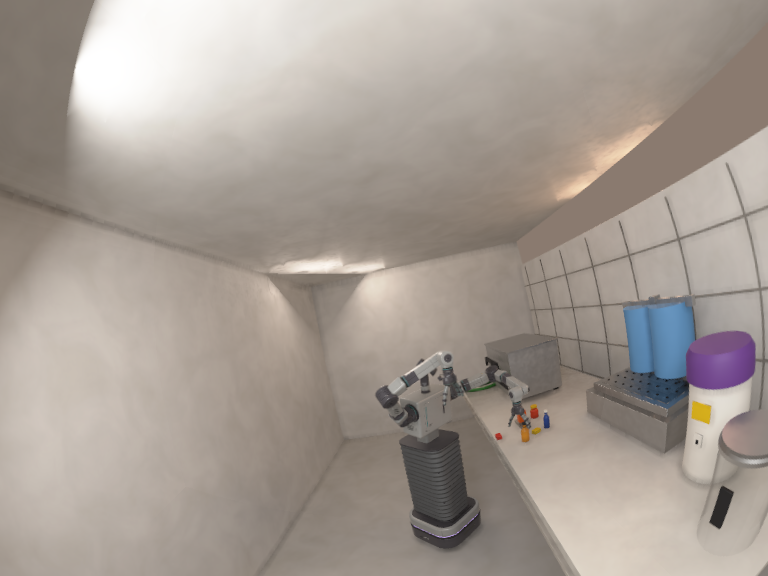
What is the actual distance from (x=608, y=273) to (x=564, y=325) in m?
1.264

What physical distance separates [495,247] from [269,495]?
453.2 cm

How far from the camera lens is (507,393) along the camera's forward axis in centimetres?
254.1

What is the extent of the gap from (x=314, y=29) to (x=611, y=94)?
138.3 centimetres

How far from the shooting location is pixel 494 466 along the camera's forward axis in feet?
8.663

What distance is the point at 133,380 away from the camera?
45.52 inches

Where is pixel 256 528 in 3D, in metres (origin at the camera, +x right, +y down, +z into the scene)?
(-1.036, 1.955, 1.659)

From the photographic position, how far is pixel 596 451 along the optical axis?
1.150 m

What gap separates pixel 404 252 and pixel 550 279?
77.87 inches

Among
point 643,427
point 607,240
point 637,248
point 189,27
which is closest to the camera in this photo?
point 189,27

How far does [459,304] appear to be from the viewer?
448.8 cm

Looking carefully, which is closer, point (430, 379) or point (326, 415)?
point (326, 415)

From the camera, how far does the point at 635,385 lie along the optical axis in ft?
4.175

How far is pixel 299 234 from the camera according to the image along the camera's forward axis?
7.360ft

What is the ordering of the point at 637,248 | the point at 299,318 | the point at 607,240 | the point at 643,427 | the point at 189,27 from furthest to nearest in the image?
the point at 299,318, the point at 607,240, the point at 637,248, the point at 643,427, the point at 189,27

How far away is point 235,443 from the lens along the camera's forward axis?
189.3 centimetres

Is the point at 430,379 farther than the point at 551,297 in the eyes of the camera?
Yes

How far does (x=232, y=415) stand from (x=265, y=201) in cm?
166.8

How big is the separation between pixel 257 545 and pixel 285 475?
88.1 centimetres

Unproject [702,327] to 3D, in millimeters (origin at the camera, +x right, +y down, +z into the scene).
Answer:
(2087, 259, 1088)

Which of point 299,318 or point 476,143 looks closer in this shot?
point 476,143

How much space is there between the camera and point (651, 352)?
49.37 inches

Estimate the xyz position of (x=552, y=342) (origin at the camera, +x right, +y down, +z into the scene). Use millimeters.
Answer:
(1531, 495, 2335)
